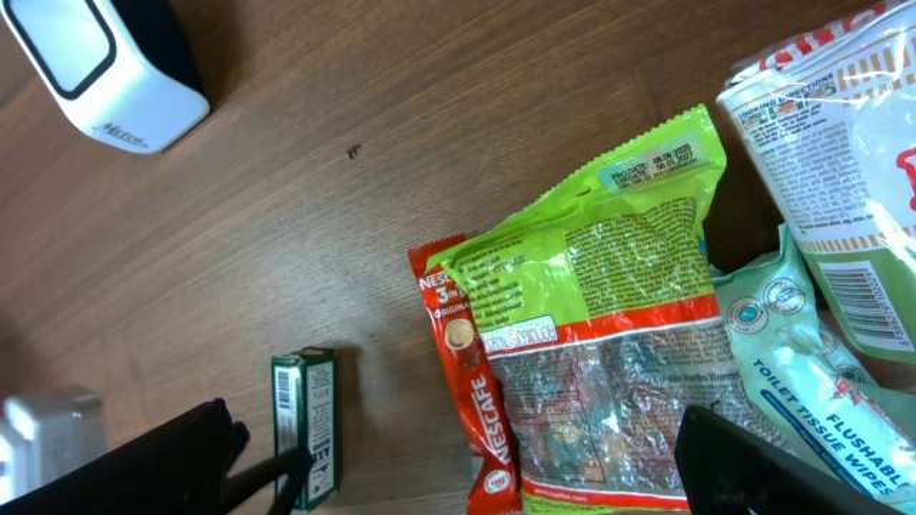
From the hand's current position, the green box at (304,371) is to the left.
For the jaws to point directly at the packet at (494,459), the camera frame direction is down.
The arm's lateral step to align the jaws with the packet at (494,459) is two centimetres to the right.
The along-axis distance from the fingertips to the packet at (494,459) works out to eleven centimetres.
